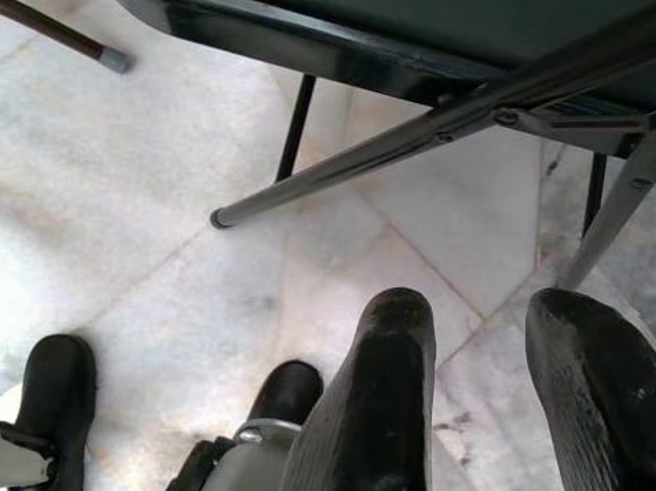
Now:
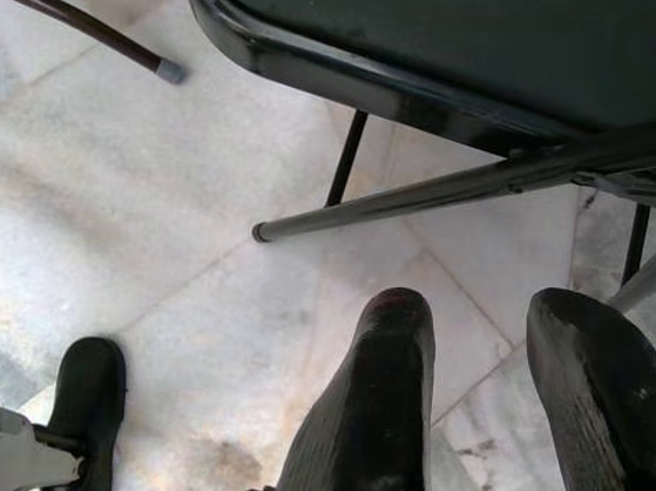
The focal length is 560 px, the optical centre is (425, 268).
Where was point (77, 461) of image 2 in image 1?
[46, 462]
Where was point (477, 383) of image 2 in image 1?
[450, 357]
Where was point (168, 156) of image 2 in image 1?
[119, 147]
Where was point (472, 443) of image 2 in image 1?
[447, 417]
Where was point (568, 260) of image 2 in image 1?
[535, 228]
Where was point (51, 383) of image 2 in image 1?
[14, 384]
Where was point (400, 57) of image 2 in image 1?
[313, 4]
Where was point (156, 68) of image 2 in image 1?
[98, 56]
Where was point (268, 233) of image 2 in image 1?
[226, 217]
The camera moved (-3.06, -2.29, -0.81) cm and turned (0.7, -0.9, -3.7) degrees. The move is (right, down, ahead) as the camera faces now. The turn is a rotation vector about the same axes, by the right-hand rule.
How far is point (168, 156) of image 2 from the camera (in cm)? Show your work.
In image 1: (119, 147)
Lens distortion: small
With the camera's turn undone = (119, 147) rotated by (-0.7, 0.9, 3.7) degrees = (139, 136)
Disparity in x = 139 - 168 = -29 px
Pixels from centre = 139 - 425 = -286 px
Depth = (focal length × move right - pixels from centre × move ahead) / disparity = (560 × (-3.06) - (-286) × (-0.81)) / (-29) = (-1713.6 - 231.66) / (-29) = -1945.26 / (-29) = 67.1 cm
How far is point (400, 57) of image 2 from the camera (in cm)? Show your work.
In image 1: (313, 4)
Lens distortion: small
With the camera's turn undone = (313, 4) rotated by (-0.7, 0.9, 3.7) degrees = (340, 7)
Disparity in x = 340 - 400 = -60 px
Pixels from centre = 340 - 425 = -85 px
Depth = (focal length × move right - pixels from centre × move ahead) / disparity = (560 × (-3.06) - (-85) × (-0.81)) / (-60) = (-1713.6 - 68.85) / (-60) = -1782.45 / (-60) = 29.7 cm
